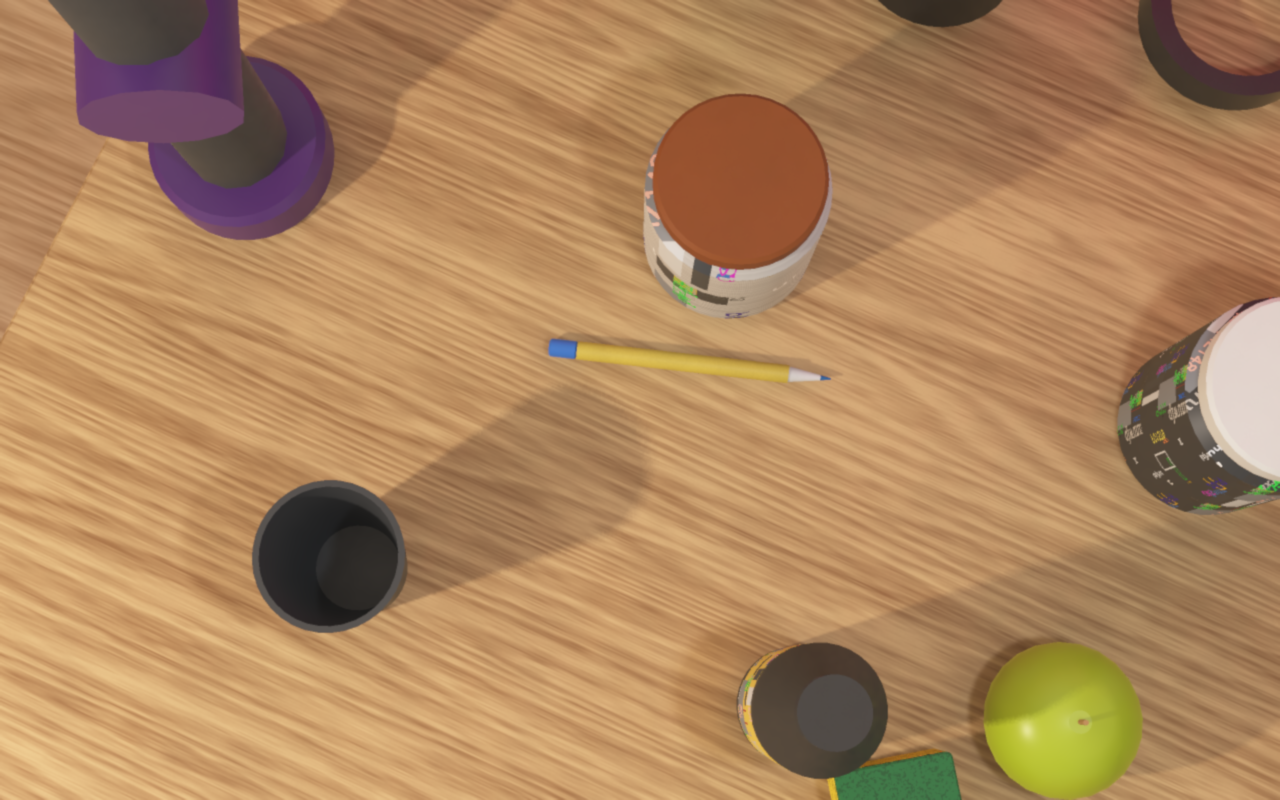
the bottle seen at column 813, row 709 or the cup seen at column 329, row 556 nearer to camera
1: the bottle
2: the cup
1
point column 1223, row 333 or the pen seen at column 679, row 361 nearer to camera
1: the pen seen at column 679, row 361
2: point column 1223, row 333
2
Report the depth value at the jar seen at column 735, row 205.
1: 38.1 centimeters
2: 113.1 centimeters
3: 54.8 centimeters
4: 78.7 centimeters
4
I'd like to know which is nearer the camera: point column 692, row 100 or point column 738, row 157.
1: point column 738, row 157
2: point column 692, row 100
1
Estimate how far from the lens point column 1124, row 739 is.
1: 18.2 centimeters
2: 80.1 centimeters
3: 38.1 centimeters
2
Depth reading at point column 1051, row 668?
1: 159.3 centimeters
2: 80.9 centimeters
2
I'd like to know the distance between the jar seen at column 735, row 205 and point column 1249, row 755.
1: 64.3 centimeters
2: 21.6 centimeters
3: 37.3 centimeters
4: 12.5 centimeters
3
So is point column 1249, row 755 further from the camera than 43 centimeters, would you say?
1: Yes
2: No
1
